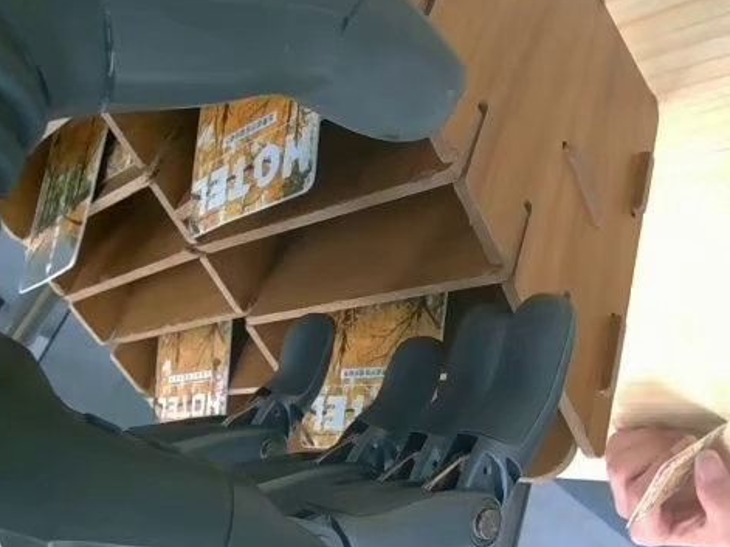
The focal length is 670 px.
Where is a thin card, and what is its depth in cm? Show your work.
Position in the image: (674, 470)
Opposite edges: (627, 520), (724, 424)
Size in pixels = √((724 - 627)² + (520 - 424)²) = 136 px
Real size ≈ 9.0 cm
Distance from the camera = focal length × real size / size in pixels = 670 × 9.0 / 136 = 44.3 cm
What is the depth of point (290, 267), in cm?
20.9
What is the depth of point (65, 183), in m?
0.231
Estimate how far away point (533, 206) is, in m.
0.163
